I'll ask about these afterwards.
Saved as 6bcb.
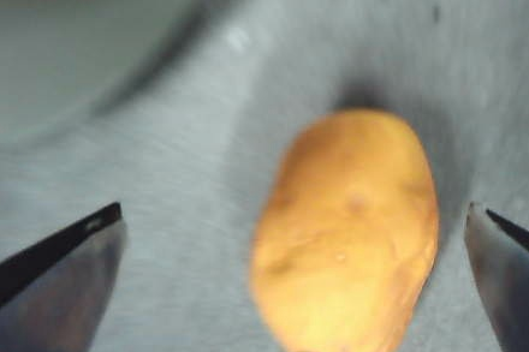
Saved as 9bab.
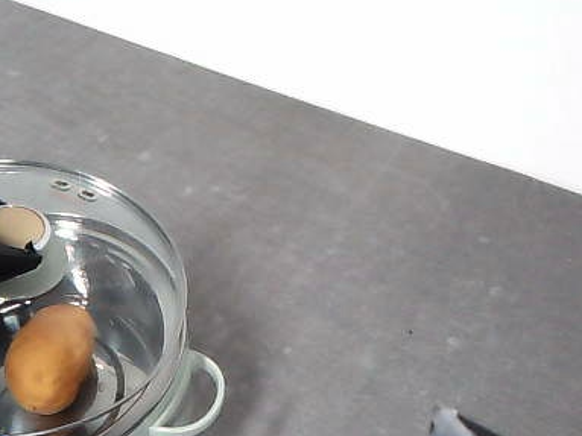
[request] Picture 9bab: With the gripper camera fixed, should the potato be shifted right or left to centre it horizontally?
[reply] right
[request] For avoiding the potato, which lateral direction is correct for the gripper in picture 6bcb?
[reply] left
